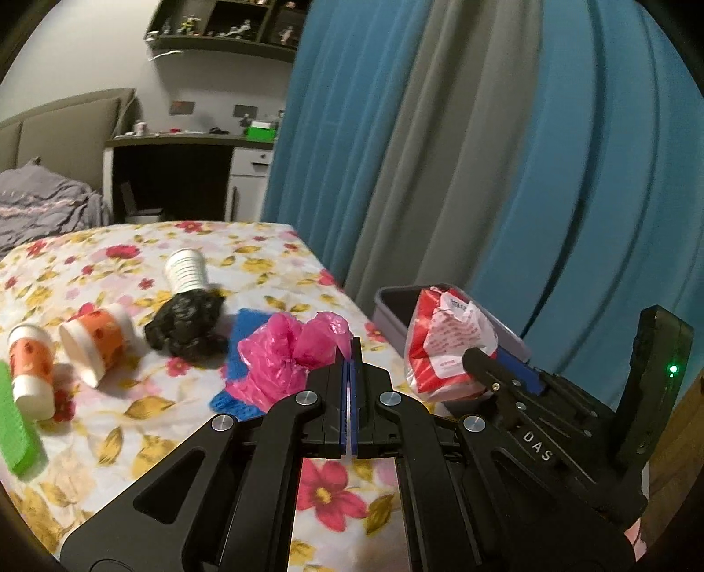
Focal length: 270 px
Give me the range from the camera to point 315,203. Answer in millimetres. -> That's 905mm.
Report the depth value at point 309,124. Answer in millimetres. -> Roughly 930mm.
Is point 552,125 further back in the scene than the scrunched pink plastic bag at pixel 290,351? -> Yes.
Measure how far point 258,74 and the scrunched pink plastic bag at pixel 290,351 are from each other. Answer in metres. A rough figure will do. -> It's about 2.04m.
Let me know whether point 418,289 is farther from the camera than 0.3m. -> Yes.
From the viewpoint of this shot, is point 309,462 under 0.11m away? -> No.
